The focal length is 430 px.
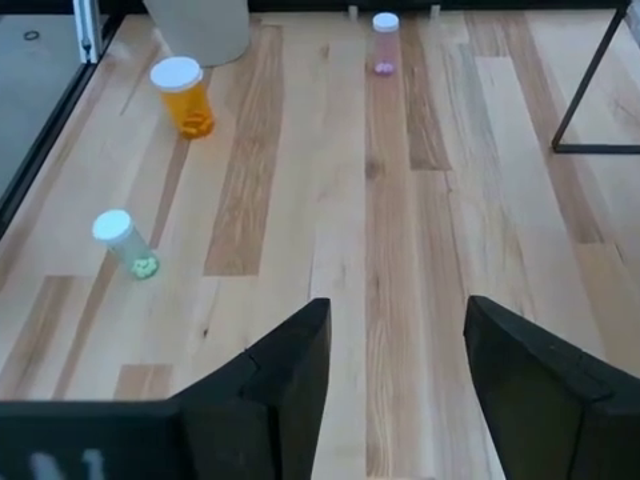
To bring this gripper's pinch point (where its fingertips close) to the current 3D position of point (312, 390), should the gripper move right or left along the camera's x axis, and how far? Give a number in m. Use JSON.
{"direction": "left", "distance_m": 0.022}

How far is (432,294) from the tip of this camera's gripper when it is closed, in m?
0.238

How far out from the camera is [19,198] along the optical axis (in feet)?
1.401

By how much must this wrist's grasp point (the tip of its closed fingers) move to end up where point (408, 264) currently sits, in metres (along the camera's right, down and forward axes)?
(0.053, 0.001, 0.243)

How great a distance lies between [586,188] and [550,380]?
386mm

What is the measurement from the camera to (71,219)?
0.408 meters

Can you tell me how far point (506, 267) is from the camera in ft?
1.123

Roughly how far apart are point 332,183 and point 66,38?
0.424m

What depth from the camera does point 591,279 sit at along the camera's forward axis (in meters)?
0.329

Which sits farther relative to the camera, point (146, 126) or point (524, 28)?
point (524, 28)

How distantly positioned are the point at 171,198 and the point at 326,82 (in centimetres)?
21.6

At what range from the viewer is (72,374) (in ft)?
1.069

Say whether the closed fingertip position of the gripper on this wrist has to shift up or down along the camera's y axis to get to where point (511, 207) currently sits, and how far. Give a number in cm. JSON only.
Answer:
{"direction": "up", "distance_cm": 4.9}

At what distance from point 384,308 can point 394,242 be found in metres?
0.063

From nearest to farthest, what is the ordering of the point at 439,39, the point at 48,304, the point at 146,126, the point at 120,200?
the point at 48,304 → the point at 120,200 → the point at 146,126 → the point at 439,39

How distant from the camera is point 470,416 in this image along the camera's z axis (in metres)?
0.282

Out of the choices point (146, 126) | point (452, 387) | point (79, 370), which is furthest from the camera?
point (146, 126)

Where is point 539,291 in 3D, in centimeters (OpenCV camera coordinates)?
(17.4, 4.1, 32.7)

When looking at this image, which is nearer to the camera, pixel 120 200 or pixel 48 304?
pixel 48 304

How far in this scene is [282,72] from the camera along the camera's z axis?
50.8 centimetres

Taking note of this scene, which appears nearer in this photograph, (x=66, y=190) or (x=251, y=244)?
(x=251, y=244)

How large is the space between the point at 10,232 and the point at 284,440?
0.433 meters

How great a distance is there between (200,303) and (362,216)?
0.152 m

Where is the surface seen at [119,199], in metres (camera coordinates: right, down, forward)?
(-0.184, -0.037, 0.417)

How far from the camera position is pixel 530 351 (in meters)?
0.071

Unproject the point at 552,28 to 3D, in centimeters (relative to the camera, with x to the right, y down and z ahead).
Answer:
(29.6, -26.9, 52.5)

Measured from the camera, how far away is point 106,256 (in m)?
0.381
